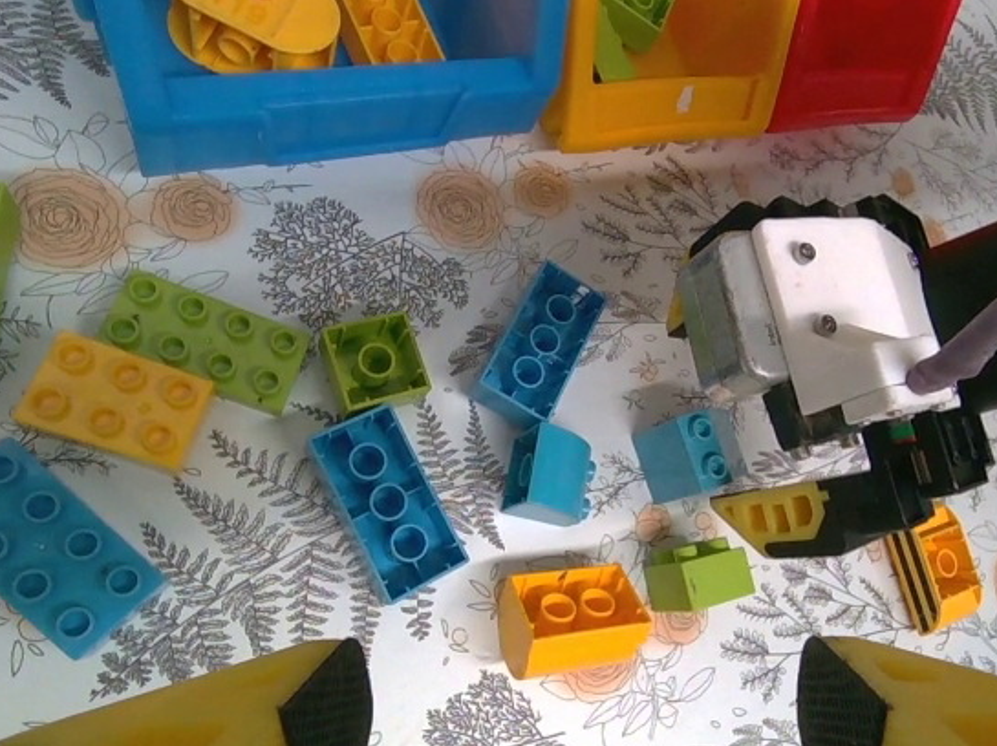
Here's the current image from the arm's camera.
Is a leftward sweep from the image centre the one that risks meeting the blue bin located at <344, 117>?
yes
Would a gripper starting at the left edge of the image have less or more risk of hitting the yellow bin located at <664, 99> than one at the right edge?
less
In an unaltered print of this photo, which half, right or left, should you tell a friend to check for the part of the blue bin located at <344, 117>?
left
